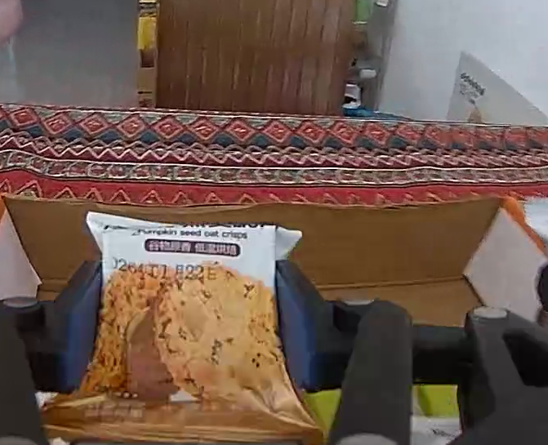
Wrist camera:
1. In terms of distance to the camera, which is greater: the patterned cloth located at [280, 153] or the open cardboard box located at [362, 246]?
The patterned cloth.
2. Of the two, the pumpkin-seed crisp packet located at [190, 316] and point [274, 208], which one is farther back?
Point [274, 208].
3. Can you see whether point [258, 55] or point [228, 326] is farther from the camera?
Point [258, 55].
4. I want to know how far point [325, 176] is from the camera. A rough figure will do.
54 centimeters.
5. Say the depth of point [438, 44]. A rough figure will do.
169 centimeters.
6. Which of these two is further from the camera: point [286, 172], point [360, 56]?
Point [360, 56].
